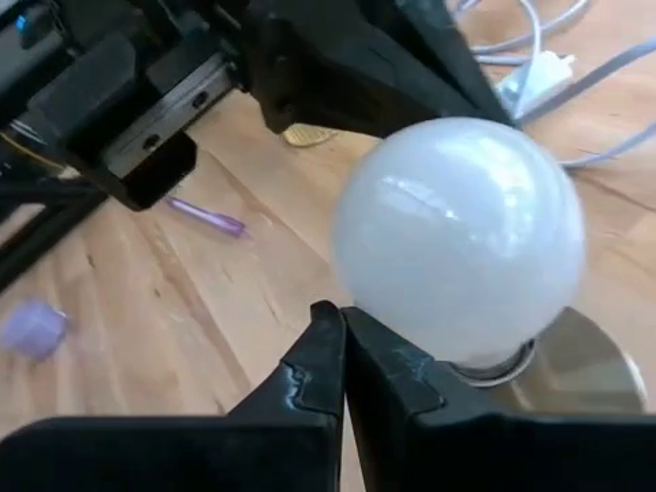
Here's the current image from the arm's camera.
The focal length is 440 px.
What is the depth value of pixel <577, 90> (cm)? 28.5 centimeters.
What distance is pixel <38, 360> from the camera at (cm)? 38.9 centimeters.
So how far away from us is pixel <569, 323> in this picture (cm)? 21.5 centimeters.
